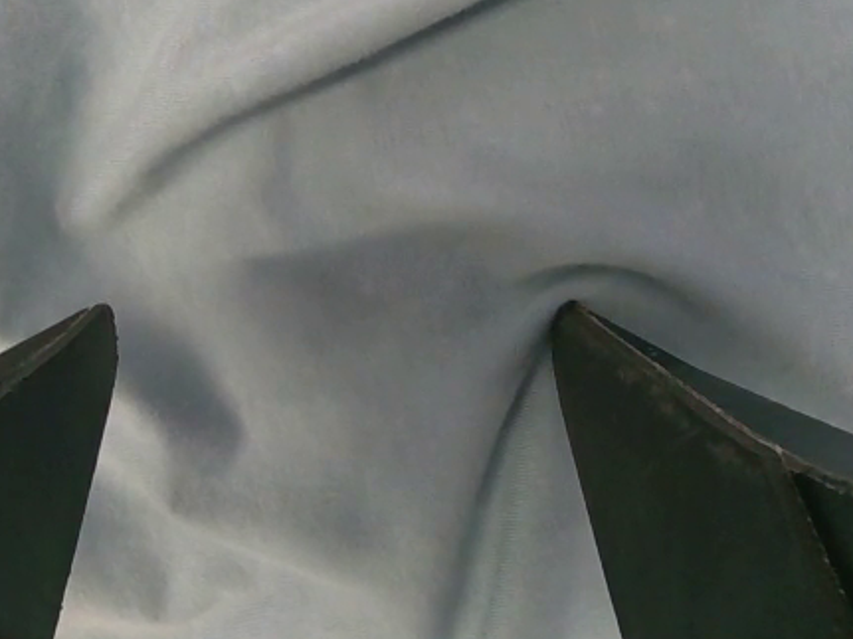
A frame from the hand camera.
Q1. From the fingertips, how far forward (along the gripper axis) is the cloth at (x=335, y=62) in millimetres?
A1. 44 mm

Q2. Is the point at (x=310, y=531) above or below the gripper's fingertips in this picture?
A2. below

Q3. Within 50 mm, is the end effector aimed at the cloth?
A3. yes

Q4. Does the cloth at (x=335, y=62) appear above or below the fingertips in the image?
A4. above

